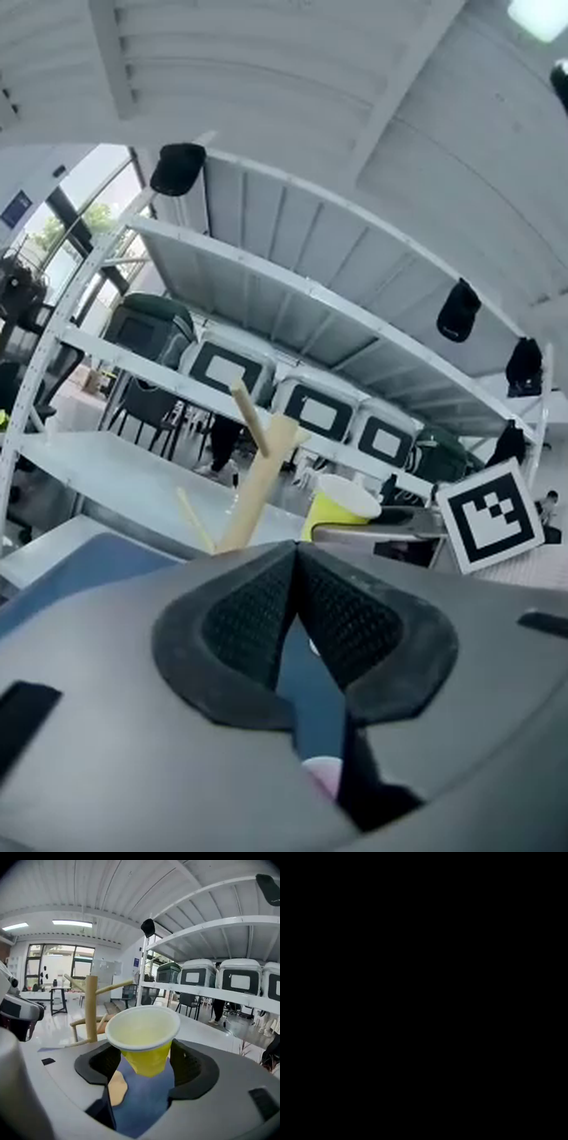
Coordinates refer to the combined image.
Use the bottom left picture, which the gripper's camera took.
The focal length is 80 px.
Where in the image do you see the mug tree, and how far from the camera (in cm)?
(92, 1007), 13.7 cm

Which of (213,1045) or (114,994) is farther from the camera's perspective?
(114,994)

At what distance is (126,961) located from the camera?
3.871 metres

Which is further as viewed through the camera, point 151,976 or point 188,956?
point 151,976

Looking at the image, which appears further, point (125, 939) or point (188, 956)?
point (125, 939)

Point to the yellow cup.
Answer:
(143, 1040)

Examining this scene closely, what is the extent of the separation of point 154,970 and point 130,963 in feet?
5.537

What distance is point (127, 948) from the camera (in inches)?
137.77

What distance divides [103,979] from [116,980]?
56.7cm

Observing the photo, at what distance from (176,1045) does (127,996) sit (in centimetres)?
416.8

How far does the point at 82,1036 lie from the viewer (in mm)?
991

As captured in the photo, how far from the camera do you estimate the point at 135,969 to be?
4232mm

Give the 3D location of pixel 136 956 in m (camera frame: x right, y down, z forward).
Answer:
(-0.208, -2.342, 4.097)

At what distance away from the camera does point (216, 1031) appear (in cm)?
62.7

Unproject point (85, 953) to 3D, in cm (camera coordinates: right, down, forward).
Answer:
(-255.8, -215.7, 319.5)

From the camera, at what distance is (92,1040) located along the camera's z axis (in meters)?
0.145

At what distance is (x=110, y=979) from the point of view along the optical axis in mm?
3533

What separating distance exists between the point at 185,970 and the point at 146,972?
4.218m

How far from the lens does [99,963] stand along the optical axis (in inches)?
124.98
